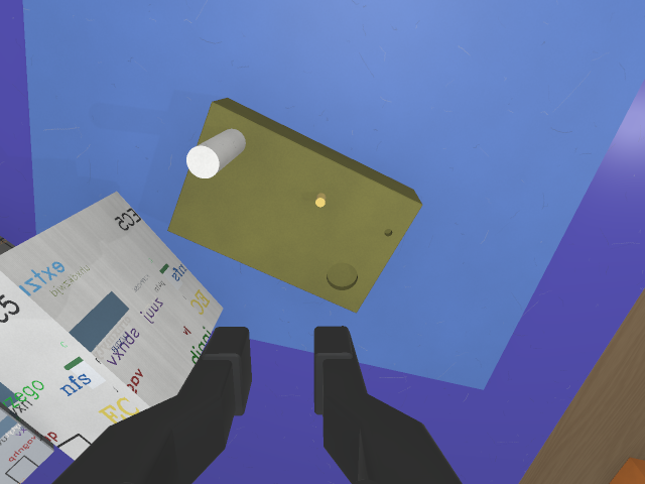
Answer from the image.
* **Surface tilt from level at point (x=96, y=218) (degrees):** 90
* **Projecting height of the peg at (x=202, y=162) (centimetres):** 5
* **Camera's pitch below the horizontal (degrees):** 67
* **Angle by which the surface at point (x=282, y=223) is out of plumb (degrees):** 90
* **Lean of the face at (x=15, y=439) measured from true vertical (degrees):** 43
